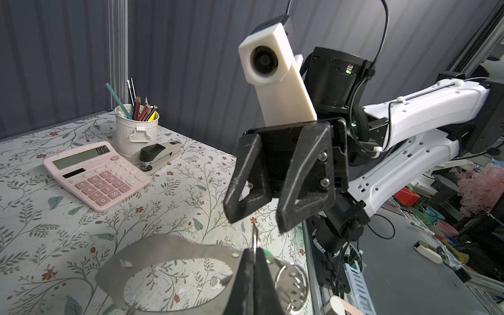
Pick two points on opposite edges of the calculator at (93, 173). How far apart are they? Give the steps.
True size ~ 12.9 cm
Edge pixels: (76, 196), (114, 149)
Size in the image = sqrt((114 - 76)**2 + (196 - 149)**2) = 60 px
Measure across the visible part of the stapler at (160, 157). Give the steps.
True size ~ 5.9 cm
Edge pixels: (156, 143), (163, 166)
Size in the image = sqrt((163 - 156)**2 + (166 - 143)**2) = 24 px
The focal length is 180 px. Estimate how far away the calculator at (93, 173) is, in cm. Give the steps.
Depth = focal length * true size / size in the image = 180 * 12.9 / 60 = 38.7 cm
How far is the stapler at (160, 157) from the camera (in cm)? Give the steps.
Depth = focal length * true size / size in the image = 180 * 5.9 / 24 = 44.2 cm
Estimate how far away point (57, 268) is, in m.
0.246
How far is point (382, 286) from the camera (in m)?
0.408
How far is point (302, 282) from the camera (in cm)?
34.7
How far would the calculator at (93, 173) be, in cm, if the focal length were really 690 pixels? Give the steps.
Depth = focal length * true size / size in the image = 690 * 12.9 / 60 = 148.3 cm
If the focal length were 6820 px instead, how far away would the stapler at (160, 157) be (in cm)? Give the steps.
Depth = focal length * true size / size in the image = 6820 * 5.9 / 24 = 1676.6 cm
